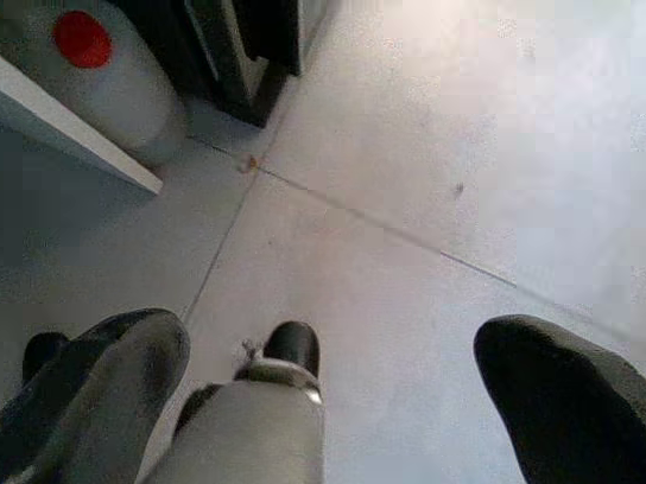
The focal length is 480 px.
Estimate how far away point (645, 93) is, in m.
0.590
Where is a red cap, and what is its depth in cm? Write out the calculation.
Location: (82, 39)
Edges: (61, 51), (104, 30)
Span in pixels = sqrt((104 - 61)**2 + (51 - 30)**2) = 48 px
Physical span ~ 3.9 cm
Distance from the camera = focal length * physical span / span in pixels = 480 * 3.9 / 48 = 39.0 cm
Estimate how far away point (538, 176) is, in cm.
60.6
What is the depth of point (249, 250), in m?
0.623
